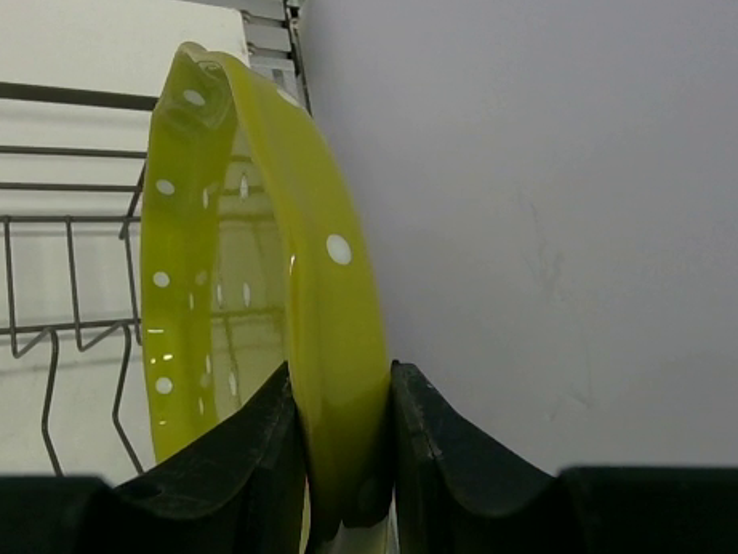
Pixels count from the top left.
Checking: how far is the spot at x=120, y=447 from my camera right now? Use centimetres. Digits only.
33.2

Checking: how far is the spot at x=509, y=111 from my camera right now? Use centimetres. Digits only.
33.6

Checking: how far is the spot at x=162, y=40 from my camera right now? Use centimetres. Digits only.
42.4

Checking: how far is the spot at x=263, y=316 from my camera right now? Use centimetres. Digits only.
20.7

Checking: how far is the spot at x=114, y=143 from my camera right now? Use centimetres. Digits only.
38.3

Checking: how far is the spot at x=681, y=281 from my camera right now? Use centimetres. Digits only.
25.8

